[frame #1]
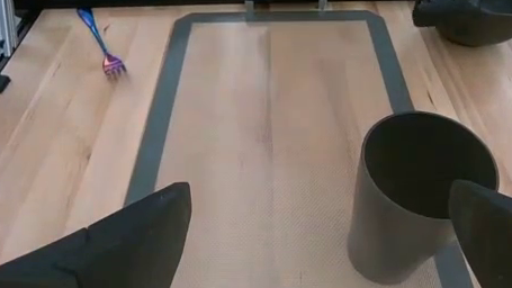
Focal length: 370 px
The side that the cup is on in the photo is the right.
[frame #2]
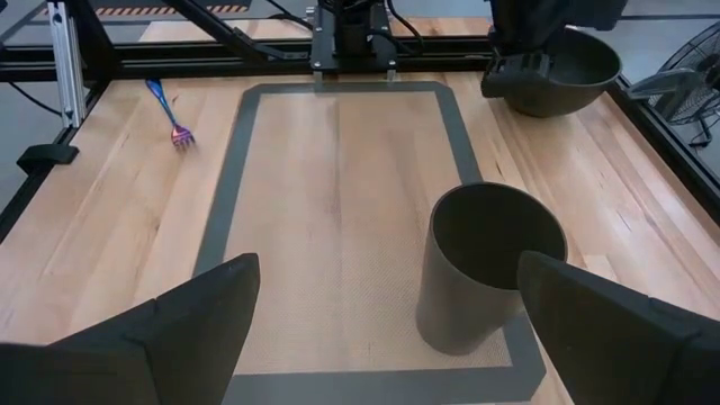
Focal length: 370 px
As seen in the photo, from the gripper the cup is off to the right.
